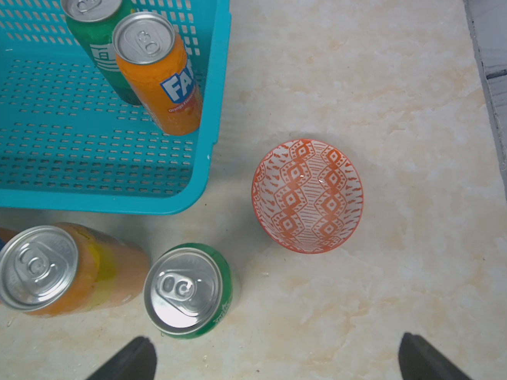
Q: If I widen the canvas only on the side where the orange can @ (158, 72) lies relative to the gripper, do I extend the right or left edge?
A: Left.
Q: In a per-half count of items, which half's total, left or right, does the green can @ (97, 28) not add to?
A: Right.
